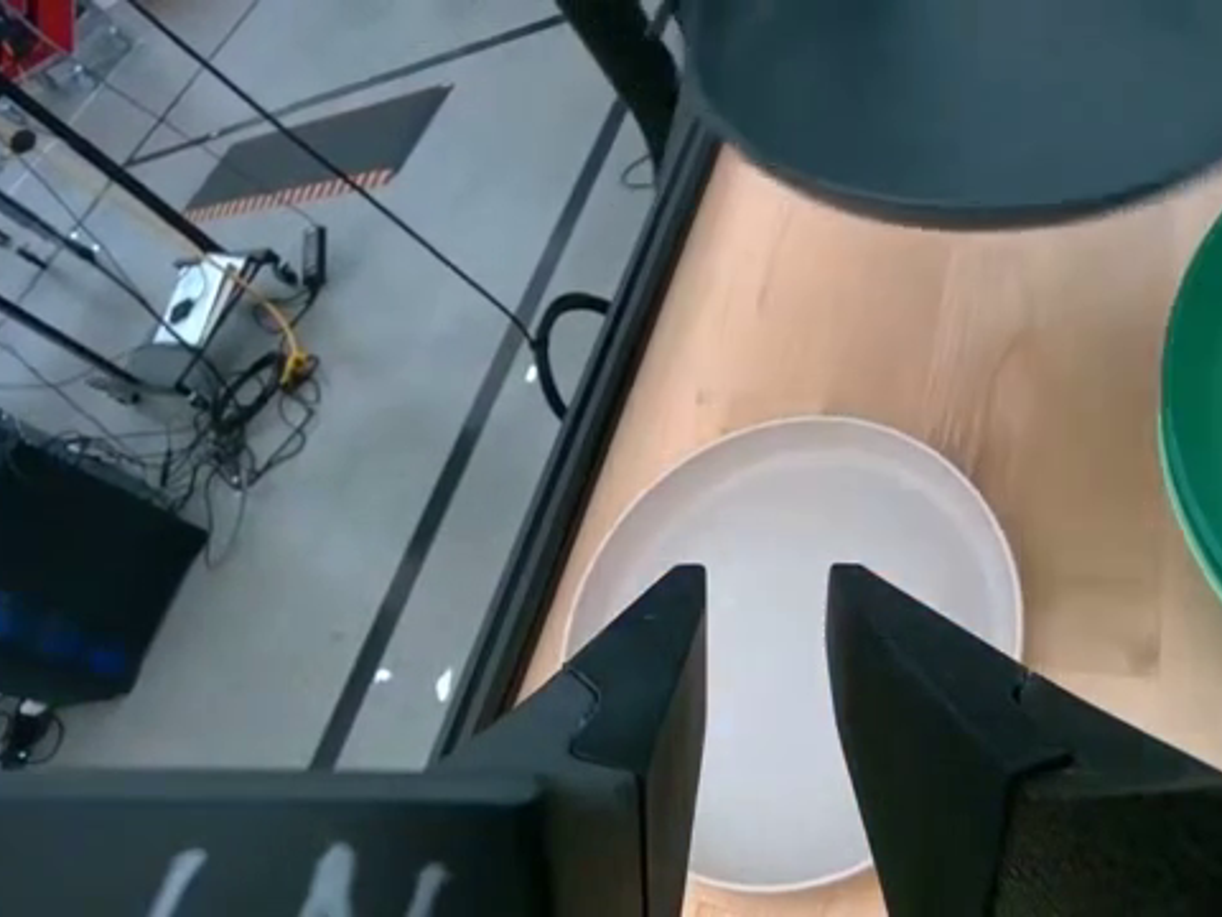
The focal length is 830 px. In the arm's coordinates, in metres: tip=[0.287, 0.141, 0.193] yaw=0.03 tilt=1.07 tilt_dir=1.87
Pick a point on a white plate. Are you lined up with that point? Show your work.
White plate: at (815, 492)
Going straight down, the gripper lands at: (1029, 885)
Offset right in the image ≈ -0.051 m
Offset up in the image ≈ 0.159 m
Image right, in the arm's axes = (cos(yaw), sin(yaw)) = (cos(0.03), sin(0.03)) = (1.000, 0.030)
Image up, in the arm's axes = (-sin(yaw), cos(yaw)) = (-0.030, 1.000)
Move = offset right * image right + offset up * image up = -0.051 * (1.000, 0.030) + 0.159 * (-0.030, 1.000) = (-0.056, 0.157) m
New position = tip + move = (0.287, 0.141) + (-0.056, 0.157) = (0.231, 0.298) m
Distance to move = sqrt((-0.056)^2 + 0.157^2) = 0.167 m
Lined up (within 0.02 m)? 0.167 >= 0.02, so no
